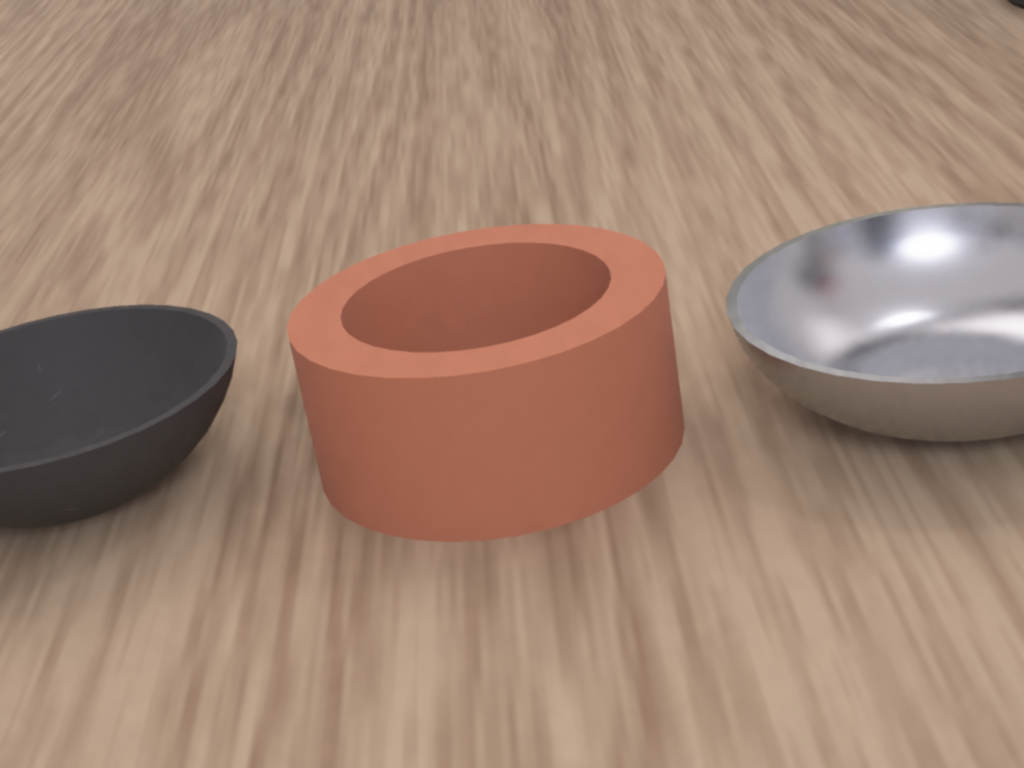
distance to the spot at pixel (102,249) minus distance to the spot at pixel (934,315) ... 8 in.
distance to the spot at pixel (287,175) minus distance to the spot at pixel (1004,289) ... 10 in.
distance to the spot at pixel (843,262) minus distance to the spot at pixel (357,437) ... 3 in.
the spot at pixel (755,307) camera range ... 19 in.
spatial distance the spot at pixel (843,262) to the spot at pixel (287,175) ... 13 in.
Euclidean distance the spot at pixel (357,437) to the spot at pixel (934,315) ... 7 in.
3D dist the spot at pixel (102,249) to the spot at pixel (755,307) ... 13 in.
